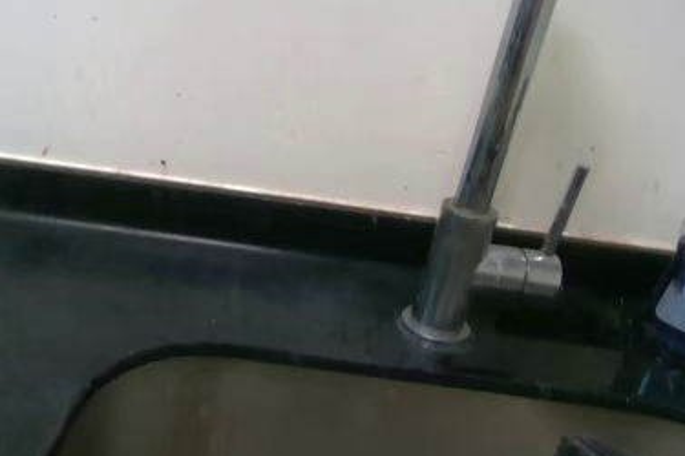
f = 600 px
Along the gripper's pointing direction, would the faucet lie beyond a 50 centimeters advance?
no
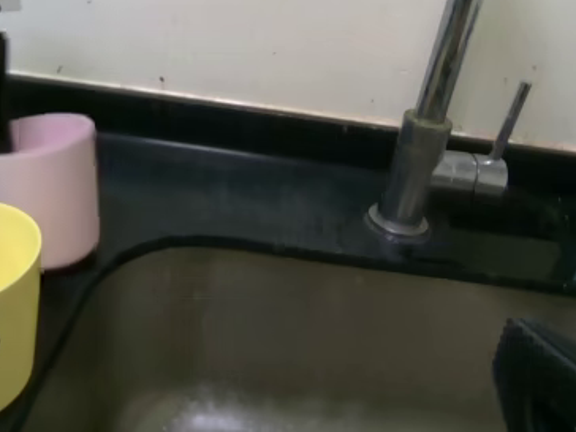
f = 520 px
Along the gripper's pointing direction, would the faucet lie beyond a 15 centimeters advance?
yes
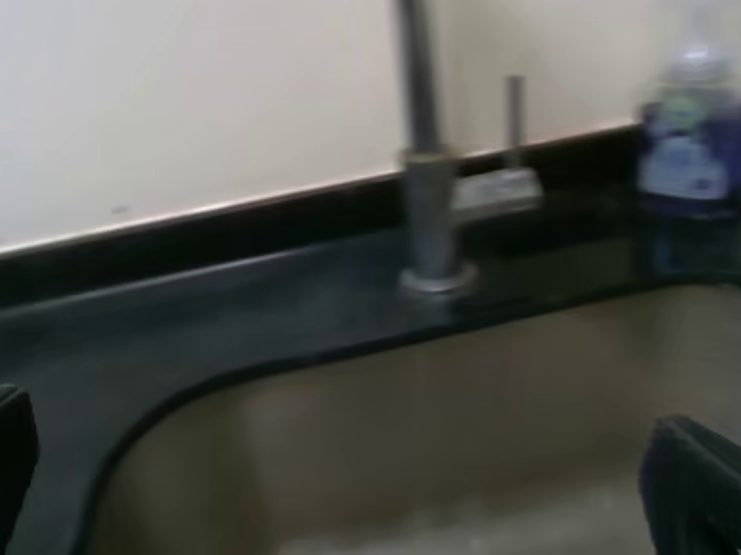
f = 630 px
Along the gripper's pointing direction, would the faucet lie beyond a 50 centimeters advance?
no
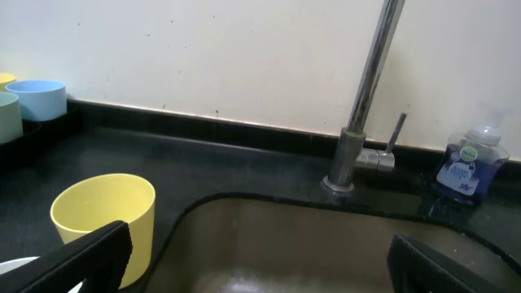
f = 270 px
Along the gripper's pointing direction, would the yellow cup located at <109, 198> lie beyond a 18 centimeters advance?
no
